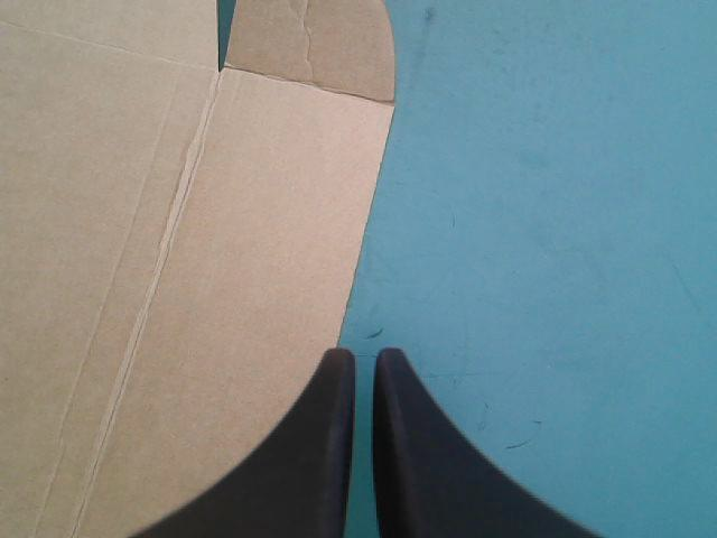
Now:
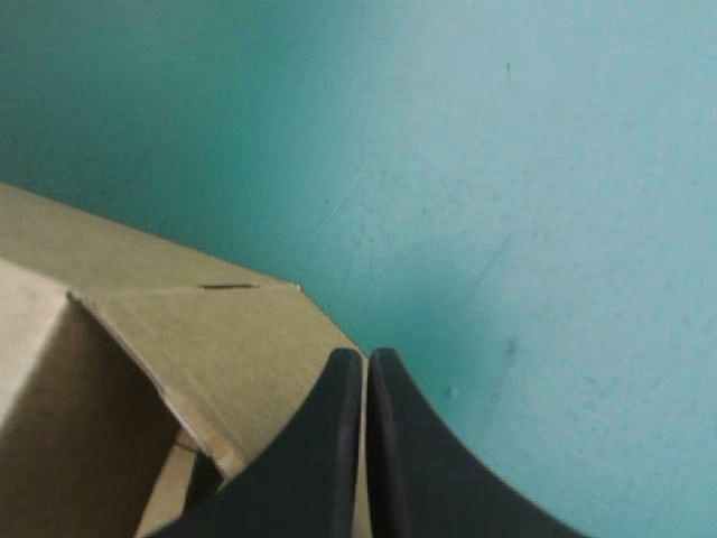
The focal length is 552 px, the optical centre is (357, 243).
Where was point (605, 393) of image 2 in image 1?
[508, 36]
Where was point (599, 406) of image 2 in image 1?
[505, 46]
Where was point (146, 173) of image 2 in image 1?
out of view
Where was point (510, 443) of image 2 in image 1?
[435, 85]
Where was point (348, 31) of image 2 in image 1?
out of view
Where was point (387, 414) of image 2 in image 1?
on the gripper
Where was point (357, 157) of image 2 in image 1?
out of view
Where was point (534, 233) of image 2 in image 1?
out of view
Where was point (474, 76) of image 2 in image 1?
out of view
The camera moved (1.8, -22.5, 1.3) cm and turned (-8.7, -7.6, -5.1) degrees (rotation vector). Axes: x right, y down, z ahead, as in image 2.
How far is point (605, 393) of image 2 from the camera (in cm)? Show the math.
Match in image 1: (508, 36)
Lens distortion: small
Without the rotation = (508, 36) rotated by (8.7, 7.6, 5.1) degrees = (629, -60)
Disparity in y = -60 - 393 = -453 px
Pixels from centre = -60 - 243 = -303 px
Depth = (focal length · move down - pixels from centre · move ahead) / disparity = (552 · (-22.5) - (-303) · 1.3) / (-453) = (-12420 - (-393.9)) / (-453) = -12026.1 / (-453) = 26.5 cm
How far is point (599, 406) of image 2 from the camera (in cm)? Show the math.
Match in image 1: (505, 46)
Lens distortion: small
Without the rotation = (505, 46) rotated by (8.7, 7.6, 5.1) degrees = (624, -48)
Disparity in y = -48 - 406 = -454 px
Pixels from centre = -48 - 243 = -291 px
Depth = (focal length · move down - pixels from centre · move ahead) / disparity = (552 · (-22.5) - (-291) · 1.3) / (-454) = (-12420 - (-378.3)) / (-454) = -12041.7 / (-454) = 26.5 cm
